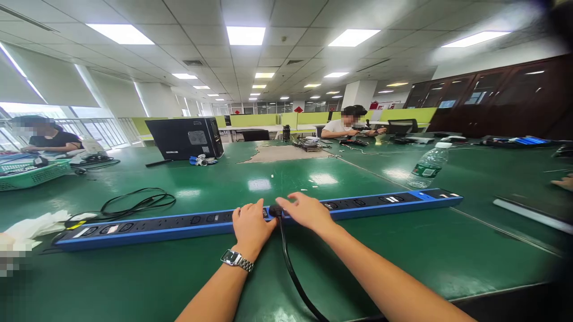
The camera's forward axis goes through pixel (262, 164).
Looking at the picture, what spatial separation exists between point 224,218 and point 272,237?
0.14m

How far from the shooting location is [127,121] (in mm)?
5416

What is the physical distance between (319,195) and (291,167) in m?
0.30

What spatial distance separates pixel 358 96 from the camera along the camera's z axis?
24.494 feet

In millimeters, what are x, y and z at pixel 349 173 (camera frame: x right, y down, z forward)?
(437, 63, 706)

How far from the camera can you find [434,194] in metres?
0.46

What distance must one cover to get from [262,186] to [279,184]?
3.04 inches

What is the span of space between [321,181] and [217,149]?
2.478 feet

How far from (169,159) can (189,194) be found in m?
0.71

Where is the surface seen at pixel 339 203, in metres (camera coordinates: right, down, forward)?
(0.230, 0.155, 0.420)

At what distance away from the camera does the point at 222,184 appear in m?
0.66

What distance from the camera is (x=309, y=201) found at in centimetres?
30.5

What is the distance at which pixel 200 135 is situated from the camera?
97.3 centimetres

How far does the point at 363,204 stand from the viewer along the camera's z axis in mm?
414

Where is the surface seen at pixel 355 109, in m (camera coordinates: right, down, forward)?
(1.135, -0.886, 1.708)

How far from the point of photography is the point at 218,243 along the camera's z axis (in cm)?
33.8

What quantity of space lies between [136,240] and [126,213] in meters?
0.20

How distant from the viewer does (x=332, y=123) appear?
185.2cm
